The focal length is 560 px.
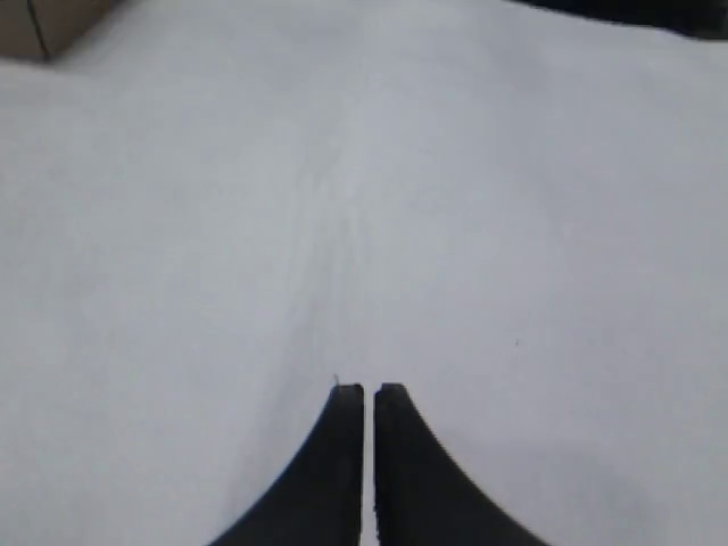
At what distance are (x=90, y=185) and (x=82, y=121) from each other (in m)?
0.056

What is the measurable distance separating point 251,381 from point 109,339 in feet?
0.195

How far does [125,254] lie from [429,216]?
0.474ft

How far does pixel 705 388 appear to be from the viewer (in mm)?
229

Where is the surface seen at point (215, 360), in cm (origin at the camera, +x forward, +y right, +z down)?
(21.9, -6.1, 4.5)

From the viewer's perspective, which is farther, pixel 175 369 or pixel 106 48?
pixel 106 48

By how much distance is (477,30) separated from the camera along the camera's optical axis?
0.447 metres

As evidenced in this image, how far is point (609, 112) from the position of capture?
1.231ft

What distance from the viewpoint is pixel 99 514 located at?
0.582 feet

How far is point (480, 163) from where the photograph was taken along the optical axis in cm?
31.5

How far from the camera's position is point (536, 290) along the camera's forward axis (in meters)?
0.253

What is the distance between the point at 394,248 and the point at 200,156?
121 mm

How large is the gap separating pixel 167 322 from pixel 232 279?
33 mm

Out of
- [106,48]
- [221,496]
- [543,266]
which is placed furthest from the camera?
[106,48]

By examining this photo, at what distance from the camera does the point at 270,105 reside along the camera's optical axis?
345mm

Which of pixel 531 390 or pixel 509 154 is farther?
pixel 509 154

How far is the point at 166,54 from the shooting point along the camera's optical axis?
0.370m

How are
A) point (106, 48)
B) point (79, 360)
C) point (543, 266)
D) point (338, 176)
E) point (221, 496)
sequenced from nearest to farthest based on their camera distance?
point (221, 496)
point (79, 360)
point (543, 266)
point (338, 176)
point (106, 48)

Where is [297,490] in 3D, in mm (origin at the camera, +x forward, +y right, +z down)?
(71, -9, 31)

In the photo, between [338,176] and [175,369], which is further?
[338,176]

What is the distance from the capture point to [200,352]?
0.725ft

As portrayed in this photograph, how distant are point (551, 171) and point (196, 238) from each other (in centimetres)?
20.0

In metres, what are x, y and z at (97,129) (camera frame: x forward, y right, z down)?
(0.308, -0.151, -0.065)
